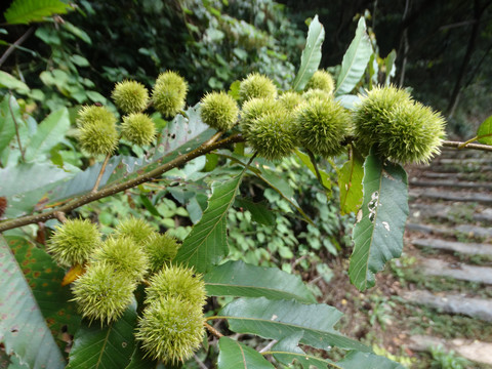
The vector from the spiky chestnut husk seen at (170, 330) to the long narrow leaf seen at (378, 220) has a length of 6.1in.
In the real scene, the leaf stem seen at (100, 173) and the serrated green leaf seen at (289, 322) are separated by 8.1in, point to point.
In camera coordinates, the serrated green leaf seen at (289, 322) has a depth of 10.9in.
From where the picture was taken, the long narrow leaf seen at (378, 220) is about 8.8in away.
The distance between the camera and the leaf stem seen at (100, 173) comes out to 11.9in.
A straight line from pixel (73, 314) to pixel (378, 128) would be 10.1in long.
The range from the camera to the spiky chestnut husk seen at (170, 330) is 8.8in.
